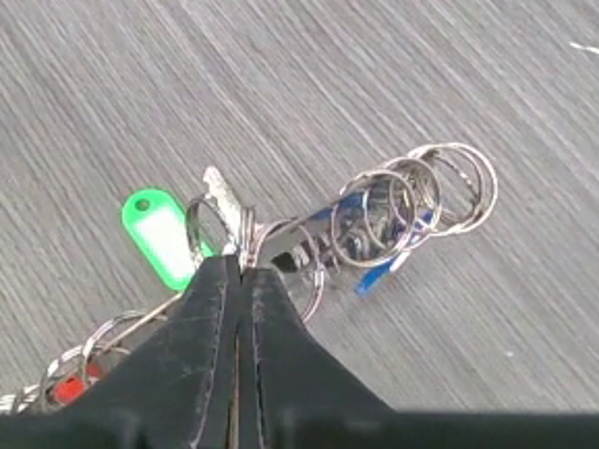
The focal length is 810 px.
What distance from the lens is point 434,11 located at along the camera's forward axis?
36.7cm

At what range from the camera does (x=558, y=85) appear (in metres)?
0.36

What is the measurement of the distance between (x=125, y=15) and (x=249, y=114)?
75 mm

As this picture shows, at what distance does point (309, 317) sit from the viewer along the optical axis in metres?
0.31

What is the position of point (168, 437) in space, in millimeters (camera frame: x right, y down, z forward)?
(-12, 19, 74)

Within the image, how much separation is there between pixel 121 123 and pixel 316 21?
98 mm

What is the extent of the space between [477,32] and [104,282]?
0.20 metres

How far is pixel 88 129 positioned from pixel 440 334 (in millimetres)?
165

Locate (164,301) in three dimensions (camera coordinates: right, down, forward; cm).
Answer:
(-5.2, 2.9, 31.1)

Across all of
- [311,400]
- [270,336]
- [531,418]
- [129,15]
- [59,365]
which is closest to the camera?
[531,418]

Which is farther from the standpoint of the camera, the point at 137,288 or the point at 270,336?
the point at 137,288

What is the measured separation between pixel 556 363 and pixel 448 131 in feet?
0.34

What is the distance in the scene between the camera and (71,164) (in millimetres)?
328

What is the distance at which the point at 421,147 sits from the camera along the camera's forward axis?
1.116 ft

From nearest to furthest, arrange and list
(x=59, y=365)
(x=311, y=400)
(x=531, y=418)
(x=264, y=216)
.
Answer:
(x=531, y=418) < (x=311, y=400) < (x=59, y=365) < (x=264, y=216)

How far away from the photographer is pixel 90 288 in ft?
1.02

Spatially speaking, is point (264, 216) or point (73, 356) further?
point (264, 216)

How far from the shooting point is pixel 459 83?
35.4 cm

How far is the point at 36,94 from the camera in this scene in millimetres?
338

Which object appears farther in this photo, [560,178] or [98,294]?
[560,178]

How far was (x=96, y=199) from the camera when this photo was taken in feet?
1.06

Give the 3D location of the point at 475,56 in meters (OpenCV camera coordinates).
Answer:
(0.077, -0.074, 0.360)

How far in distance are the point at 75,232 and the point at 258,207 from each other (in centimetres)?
7.3
